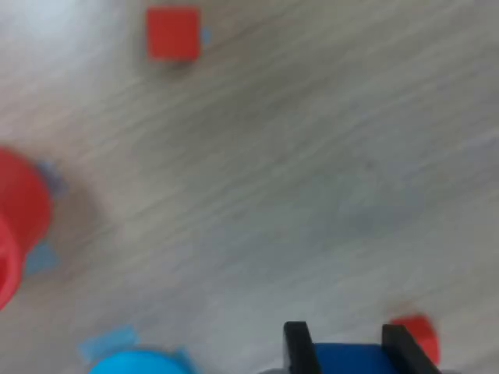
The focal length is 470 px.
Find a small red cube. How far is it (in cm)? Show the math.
Location: (174, 38)
Edges: (147, 32), (199, 32)
Size in pixels = 199 - 147 = 52 px
Real size ≈ 2.7 cm
Depth = focal length * real size / size in pixels = 470 * 2.7 / 52 = 24.4 cm
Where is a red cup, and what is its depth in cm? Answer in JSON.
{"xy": [25, 195], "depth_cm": 26.7}
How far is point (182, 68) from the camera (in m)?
0.278
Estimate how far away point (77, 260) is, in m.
0.324
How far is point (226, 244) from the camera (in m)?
0.323
